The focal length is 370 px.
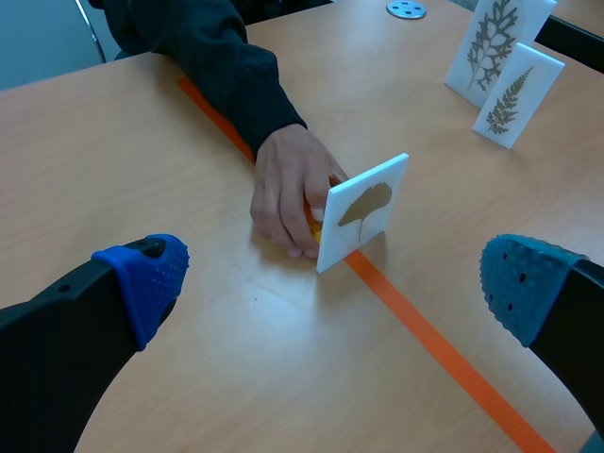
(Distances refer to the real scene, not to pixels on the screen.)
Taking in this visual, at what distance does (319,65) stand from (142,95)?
253mm

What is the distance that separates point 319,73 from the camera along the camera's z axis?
535 mm

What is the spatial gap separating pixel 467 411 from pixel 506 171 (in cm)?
28.9

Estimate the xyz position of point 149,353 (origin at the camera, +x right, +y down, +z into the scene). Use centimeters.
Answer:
(-12.4, 9.5, 29.3)

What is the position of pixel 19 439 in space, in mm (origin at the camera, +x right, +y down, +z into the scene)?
(-49, 35, 63)

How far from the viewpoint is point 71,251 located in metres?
0.342

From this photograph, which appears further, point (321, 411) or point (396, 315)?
point (396, 315)

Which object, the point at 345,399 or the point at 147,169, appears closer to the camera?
the point at 345,399

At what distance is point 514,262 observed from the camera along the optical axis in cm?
9.5

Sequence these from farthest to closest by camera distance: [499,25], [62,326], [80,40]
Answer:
[80,40] → [499,25] → [62,326]

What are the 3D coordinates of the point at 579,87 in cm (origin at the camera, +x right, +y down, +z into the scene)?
(42.0, -22.5, 56.2)

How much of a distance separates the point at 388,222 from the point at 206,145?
22.7 cm

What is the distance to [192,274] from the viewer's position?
336 mm

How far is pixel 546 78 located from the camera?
40.1 cm

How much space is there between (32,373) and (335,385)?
0.251m

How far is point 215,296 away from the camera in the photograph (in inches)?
12.76

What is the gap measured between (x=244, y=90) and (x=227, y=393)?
0.307 m

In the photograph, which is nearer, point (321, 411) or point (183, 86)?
point (321, 411)

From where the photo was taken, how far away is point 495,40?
470 mm

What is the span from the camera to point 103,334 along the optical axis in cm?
8.2

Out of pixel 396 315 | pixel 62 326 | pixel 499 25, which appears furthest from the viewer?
pixel 499 25

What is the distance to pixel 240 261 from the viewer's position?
0.346 m

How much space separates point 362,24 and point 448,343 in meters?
0.554
